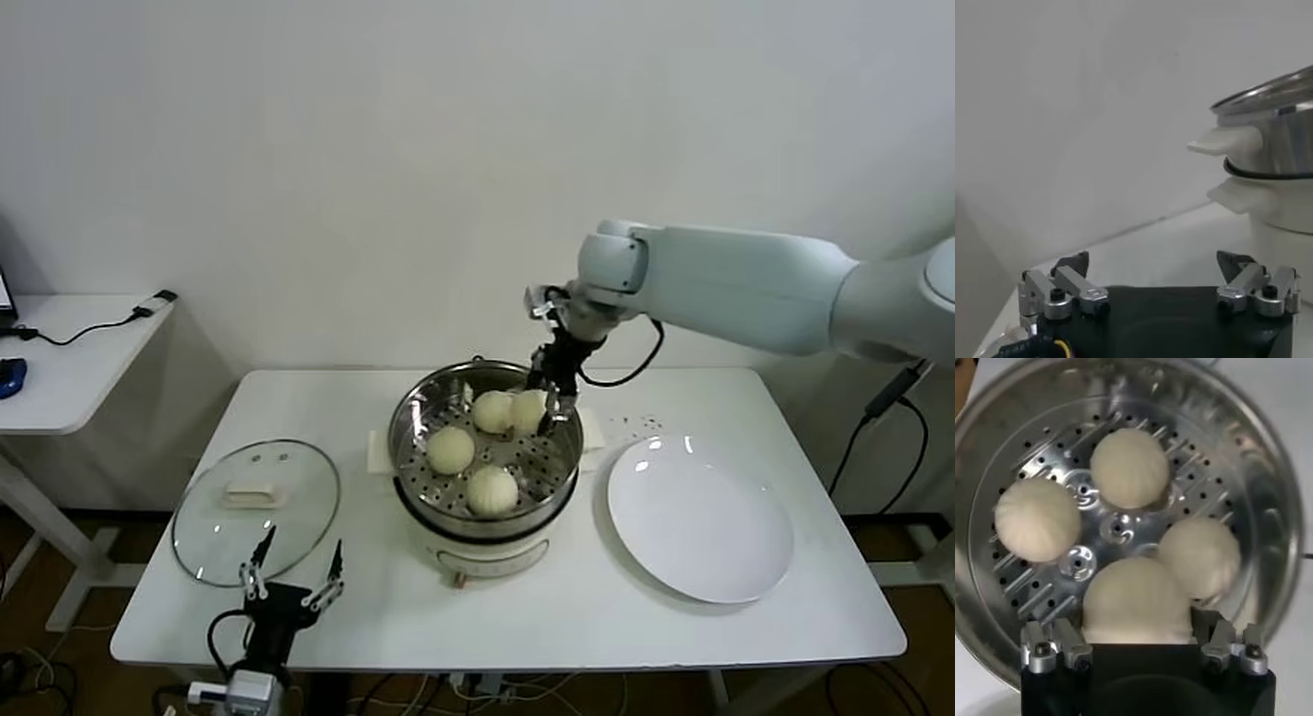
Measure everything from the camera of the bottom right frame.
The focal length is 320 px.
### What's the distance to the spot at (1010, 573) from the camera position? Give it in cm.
29.6

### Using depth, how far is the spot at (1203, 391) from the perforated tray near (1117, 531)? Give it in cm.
15.2

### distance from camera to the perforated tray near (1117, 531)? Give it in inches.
12.4

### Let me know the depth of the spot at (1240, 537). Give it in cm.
31.3

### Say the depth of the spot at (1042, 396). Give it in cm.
30.0

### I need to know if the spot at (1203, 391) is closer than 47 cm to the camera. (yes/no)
yes

